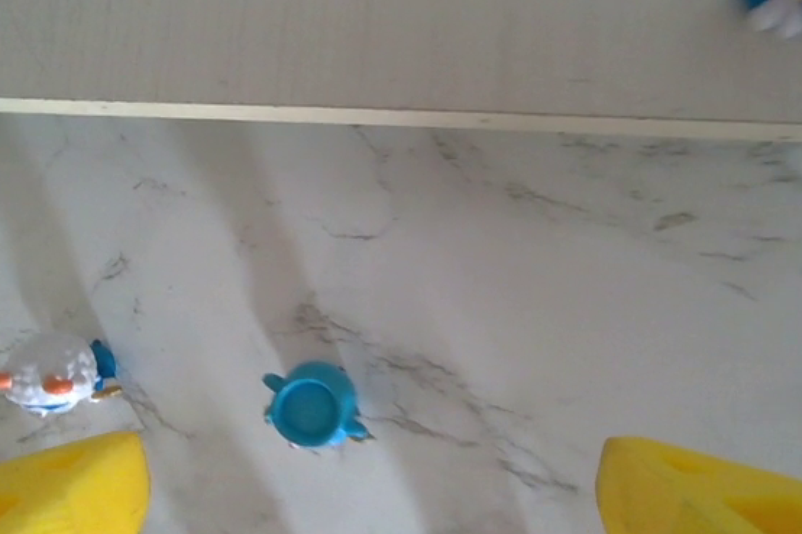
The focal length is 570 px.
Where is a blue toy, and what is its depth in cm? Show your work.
Location: (313, 410)
Opposite edges: (266, 421), (355, 395)
Size in the image = √((355 − 266)² + (421 − 395)²) = 93 px
Actual size ≈ 3.0 cm
Distance = focal length × actual size ÷ size in the image = 570 × 3.0 ÷ 93 = 18.4 cm
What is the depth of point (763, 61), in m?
0.152
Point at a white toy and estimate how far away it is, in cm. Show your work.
Location: (55, 371)
Opposite edges: (0, 391), (111, 352)
Size in the image = √((111 − 0)² + (391 − 352)²) = 118 px
Actual size ≈ 4.3 cm
Distance = focal length × actual size ÷ size in the image = 570 × 4.3 ÷ 118 = 20.8 cm
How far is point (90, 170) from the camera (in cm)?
24.8
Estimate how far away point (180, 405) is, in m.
0.232
